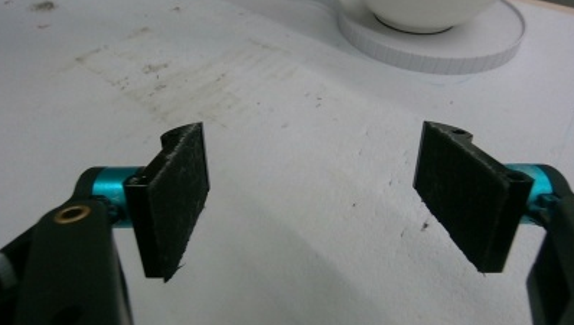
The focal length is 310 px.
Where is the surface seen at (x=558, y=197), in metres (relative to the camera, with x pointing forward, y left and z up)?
(0.075, -0.065, -0.008)

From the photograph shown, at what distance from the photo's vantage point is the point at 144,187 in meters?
0.072

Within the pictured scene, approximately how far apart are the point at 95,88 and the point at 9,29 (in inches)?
6.67

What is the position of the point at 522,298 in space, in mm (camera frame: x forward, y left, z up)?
(141, -107, -61)

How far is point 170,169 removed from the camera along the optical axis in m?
0.083

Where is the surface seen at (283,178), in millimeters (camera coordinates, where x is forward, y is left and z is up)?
(189, 2, -10)

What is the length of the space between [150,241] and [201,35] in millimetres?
275

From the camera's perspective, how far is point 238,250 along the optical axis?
0.159 m

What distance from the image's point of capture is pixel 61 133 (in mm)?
219

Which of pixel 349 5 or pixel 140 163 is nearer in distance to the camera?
pixel 140 163

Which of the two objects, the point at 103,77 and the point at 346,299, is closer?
the point at 346,299

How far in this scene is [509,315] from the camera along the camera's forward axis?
0.449 feet

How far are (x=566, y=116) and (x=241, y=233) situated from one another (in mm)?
236

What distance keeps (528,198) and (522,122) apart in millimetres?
175

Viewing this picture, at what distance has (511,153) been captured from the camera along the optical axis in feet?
0.645

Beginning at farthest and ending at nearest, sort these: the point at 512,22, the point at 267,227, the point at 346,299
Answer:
the point at 512,22
the point at 267,227
the point at 346,299

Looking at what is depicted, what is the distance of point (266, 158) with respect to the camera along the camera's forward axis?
19.9cm

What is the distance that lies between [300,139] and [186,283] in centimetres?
11.0

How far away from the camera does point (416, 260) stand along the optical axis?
15.4 cm

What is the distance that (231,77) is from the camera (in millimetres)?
257

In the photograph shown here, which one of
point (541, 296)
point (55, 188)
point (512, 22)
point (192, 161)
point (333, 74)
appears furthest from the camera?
point (512, 22)

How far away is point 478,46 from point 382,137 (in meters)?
0.131
